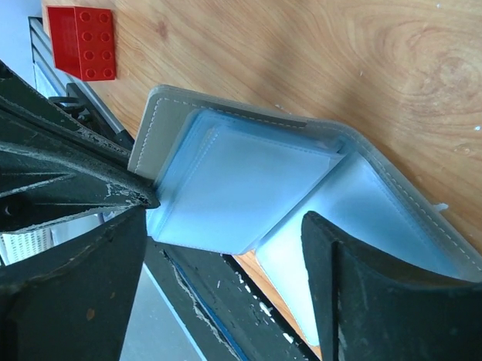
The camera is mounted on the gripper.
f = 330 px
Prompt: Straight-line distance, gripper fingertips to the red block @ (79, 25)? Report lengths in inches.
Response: It measures 9.6 inches.

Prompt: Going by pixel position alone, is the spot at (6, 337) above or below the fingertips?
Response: In the photo, the spot at (6, 337) is below the fingertips.

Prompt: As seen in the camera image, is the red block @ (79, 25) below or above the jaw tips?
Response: In the camera image, the red block @ (79, 25) is above the jaw tips.

